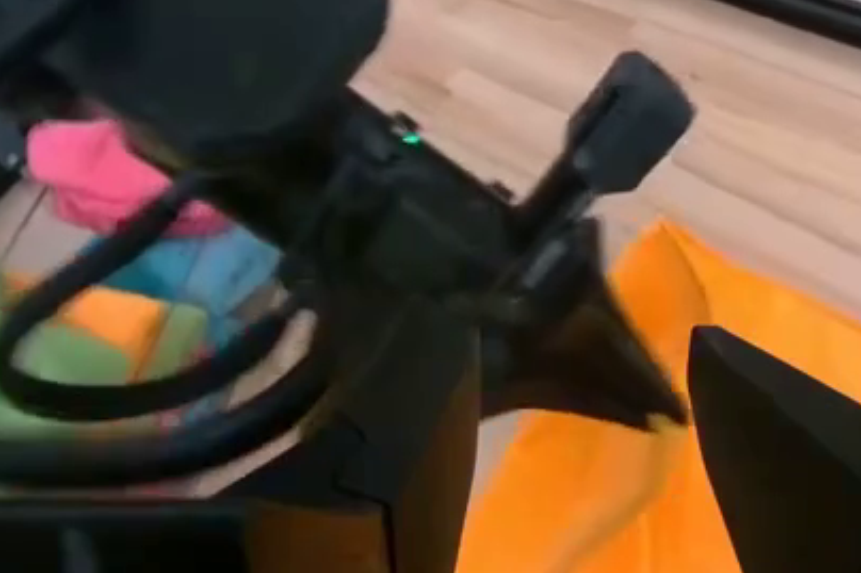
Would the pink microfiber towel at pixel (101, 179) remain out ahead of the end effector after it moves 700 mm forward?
nope
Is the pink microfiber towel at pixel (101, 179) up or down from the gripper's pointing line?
In gripper coordinates, the vertical direction toward the pink microfiber towel at pixel (101, 179) is down.
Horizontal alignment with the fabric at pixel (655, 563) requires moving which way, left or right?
Relative to the gripper, the fabric at pixel (655, 563) is on the right.
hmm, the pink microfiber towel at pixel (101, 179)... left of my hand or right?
Aligning the TCP with the pink microfiber towel at pixel (101, 179) requires a shift to the left.
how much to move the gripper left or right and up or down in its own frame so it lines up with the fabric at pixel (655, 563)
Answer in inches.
The sideways and vertical offset from the gripper's axis to the fabric at pixel (655, 563) is 2.1 in right and 8.7 in down.
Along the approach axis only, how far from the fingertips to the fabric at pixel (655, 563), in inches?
The forward offset of the fabric at pixel (655, 563) from the gripper's fingertips along the gripper's axis is 6.7 in.
